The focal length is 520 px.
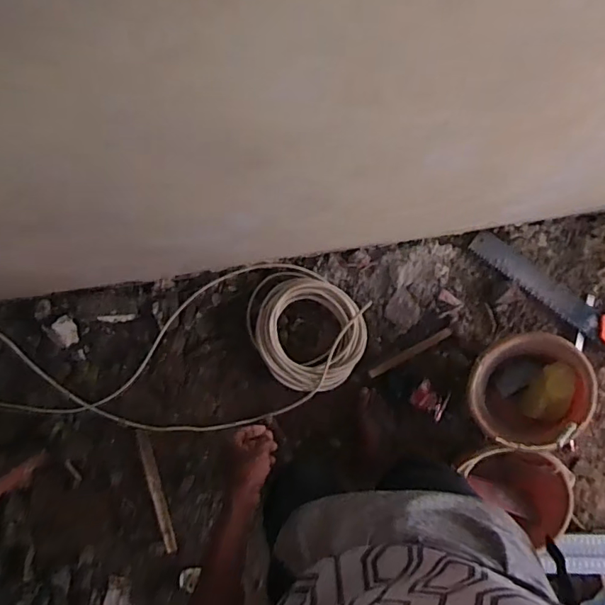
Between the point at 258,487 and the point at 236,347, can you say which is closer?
the point at 258,487

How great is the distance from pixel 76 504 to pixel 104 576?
0.205 metres

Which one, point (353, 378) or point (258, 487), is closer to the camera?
point (258, 487)

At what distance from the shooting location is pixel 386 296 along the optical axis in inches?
56.95

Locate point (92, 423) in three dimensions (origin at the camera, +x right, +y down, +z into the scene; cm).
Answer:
(-57.5, 33.3, 142.6)

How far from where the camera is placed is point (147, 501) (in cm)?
141.9

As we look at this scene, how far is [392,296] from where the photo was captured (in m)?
1.441

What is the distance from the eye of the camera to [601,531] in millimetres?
1396

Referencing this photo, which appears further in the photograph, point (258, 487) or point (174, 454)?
point (174, 454)

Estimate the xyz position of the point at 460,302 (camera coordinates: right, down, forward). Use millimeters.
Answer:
(437, -1, 1444)

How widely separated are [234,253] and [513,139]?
91.1 centimetres

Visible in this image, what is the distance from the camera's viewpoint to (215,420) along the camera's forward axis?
144.1 centimetres

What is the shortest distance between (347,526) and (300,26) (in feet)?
1.723

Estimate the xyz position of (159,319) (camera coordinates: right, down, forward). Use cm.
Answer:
(-40.2, 4.9, 146.1)

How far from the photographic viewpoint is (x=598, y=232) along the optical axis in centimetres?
143.9

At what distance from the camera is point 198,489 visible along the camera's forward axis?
1.436 metres

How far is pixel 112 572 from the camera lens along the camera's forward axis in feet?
4.617

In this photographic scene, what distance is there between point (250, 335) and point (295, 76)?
3.365 feet

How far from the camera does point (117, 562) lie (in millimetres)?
1410

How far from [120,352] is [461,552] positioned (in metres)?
1.143

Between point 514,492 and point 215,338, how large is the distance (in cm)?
86.0
